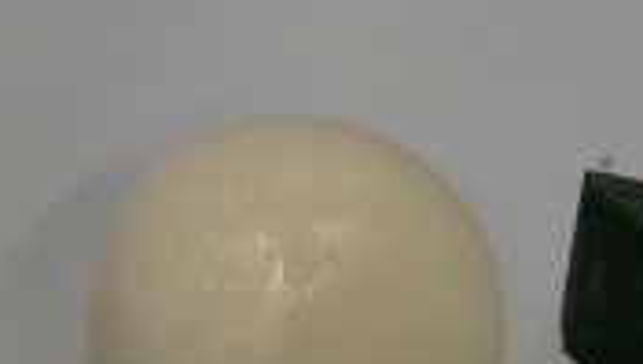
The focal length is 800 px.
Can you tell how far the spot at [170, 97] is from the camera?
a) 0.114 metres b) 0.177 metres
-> b
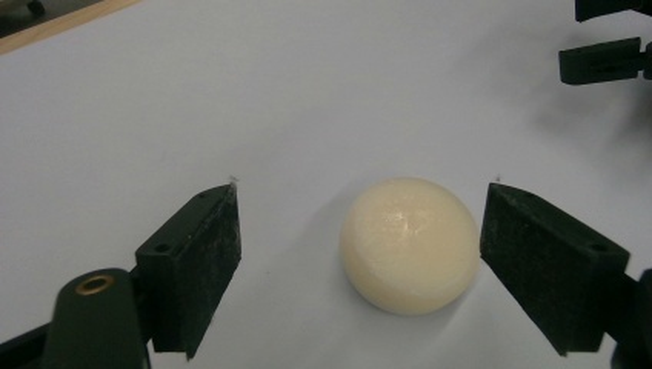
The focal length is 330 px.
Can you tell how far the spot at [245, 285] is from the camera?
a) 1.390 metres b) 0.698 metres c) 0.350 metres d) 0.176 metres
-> d
